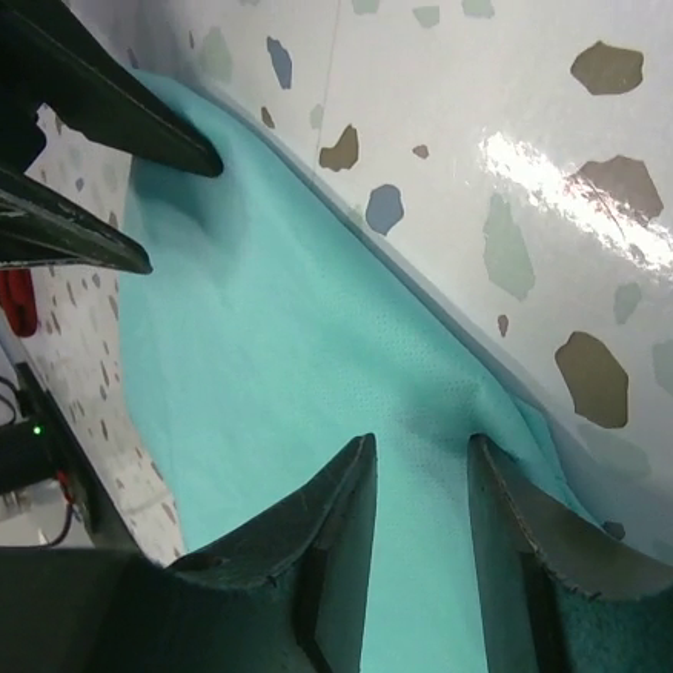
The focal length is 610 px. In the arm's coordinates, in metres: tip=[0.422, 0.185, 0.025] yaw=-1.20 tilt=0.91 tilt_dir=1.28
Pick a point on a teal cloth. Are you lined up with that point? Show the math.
Teal cloth: pixel (277, 344)
Spot straight below the gripper: (444, 439)
Gap right in the picture ≈ -0.073 m
Gap up in the picture ≈ 0.009 m
Picture right, in the arm's axes = (cos(yaw), sin(yaw)) = (cos(-1.20), sin(-1.20)) = (0.362, -0.932)
Picture up, in the arm's axes = (-sin(yaw), cos(yaw)) = (0.932, 0.362)
Move = gap right × picture right + gap up × picture up = -0.073 × (0.362, -0.932) + 0.009 × (0.932, 0.362) = (-0.018, 0.071) m
New position = tip + move = (0.422, 0.185) + (-0.018, 0.071) = (0.404, 0.256) m
Distance to move = √((-0.018)² + 0.071²) = 0.073 m
Lined up (within 0.02 m)? 0.073 ≥ 0.02, so no
